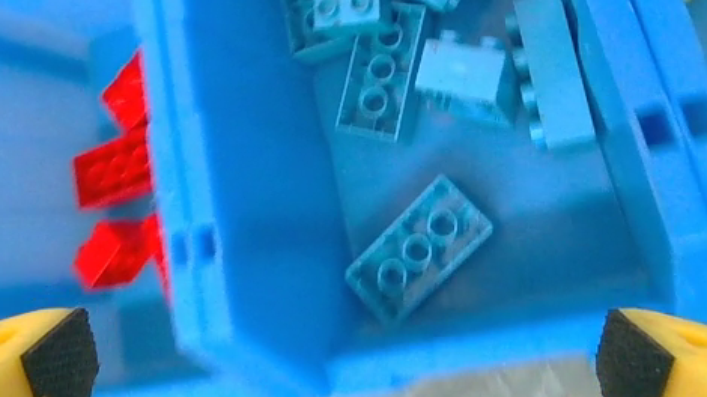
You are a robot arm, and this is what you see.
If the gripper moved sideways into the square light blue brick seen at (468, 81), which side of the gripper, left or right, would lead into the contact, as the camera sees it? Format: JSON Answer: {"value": "right"}
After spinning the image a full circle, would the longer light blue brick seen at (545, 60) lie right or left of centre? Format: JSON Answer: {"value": "right"}
